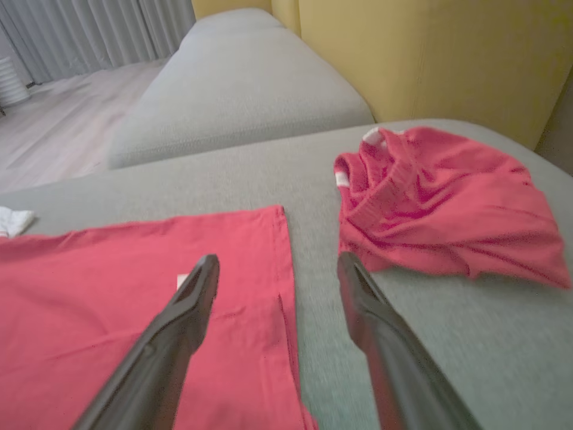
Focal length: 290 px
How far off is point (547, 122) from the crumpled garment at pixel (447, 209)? The vector from the crumpled garment at pixel (447, 209) to point (547, 122) has a length of 56.1 cm.
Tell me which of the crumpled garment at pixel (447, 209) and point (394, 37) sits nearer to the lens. The nearer to the camera, of the crumpled garment at pixel (447, 209) and point (394, 37), is the crumpled garment at pixel (447, 209).
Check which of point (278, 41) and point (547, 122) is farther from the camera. Between point (278, 41) and point (547, 122), the greater distance from the camera belongs to point (278, 41).
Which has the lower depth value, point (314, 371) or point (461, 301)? In the comparison between point (314, 371) and point (461, 301), the closer to the camera is point (314, 371).
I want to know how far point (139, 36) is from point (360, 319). Measured point to point, point (139, 36) and point (360, 319) are 387.7 cm apart.
